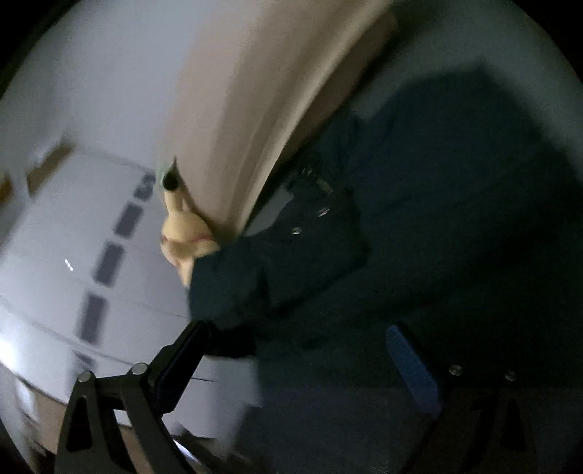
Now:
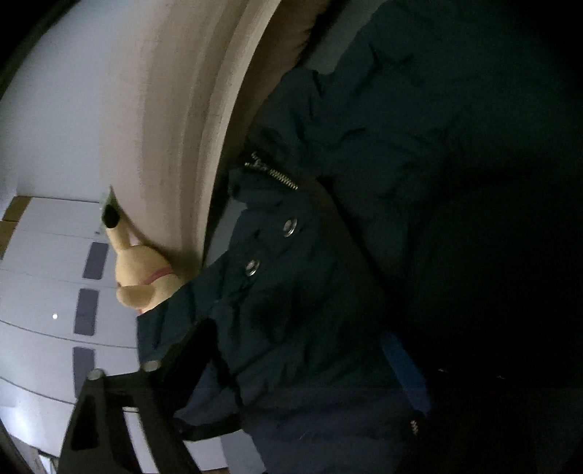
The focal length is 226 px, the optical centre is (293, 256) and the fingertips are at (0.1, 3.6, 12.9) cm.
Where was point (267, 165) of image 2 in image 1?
[317, 173]
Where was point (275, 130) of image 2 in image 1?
[324, 156]
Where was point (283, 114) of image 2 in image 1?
[331, 148]
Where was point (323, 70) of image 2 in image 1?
[362, 114]
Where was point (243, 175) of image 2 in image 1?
[298, 177]
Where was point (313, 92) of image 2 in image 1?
[353, 133]
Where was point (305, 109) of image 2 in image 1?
[345, 142]
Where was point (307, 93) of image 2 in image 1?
[348, 133]
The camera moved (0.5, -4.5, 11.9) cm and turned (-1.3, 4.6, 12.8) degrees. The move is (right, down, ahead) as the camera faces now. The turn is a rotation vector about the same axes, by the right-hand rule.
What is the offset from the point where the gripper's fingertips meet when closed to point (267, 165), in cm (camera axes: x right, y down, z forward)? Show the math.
Same point in image 1: (317, 173)
Lens distortion: too large to triangulate
Depth ≈ 20.4 cm
Right of the camera ≈ -2.5 cm
Down from the camera ≈ -8.8 cm
Offset = (right, down, depth) - fingertips = (-2.5, -8.8, 20.4) - (0.1, 3.6, 12.9) = (-2.6, -12.4, 7.5) cm
Between the fingers? no
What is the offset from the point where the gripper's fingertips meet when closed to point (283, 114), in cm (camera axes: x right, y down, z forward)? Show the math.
Same point in image 1: (331, 148)
Lens distortion: too large to triangulate
Depth ≈ 16.7 cm
Right of the camera ≈ -0.9 cm
Down from the camera ≈ -12.3 cm
Offset = (right, down, depth) - fingertips = (-0.9, -12.3, 16.7) - (0.1, 3.6, 12.9) = (-1.0, -15.9, 3.8) cm
Between the fingers? no
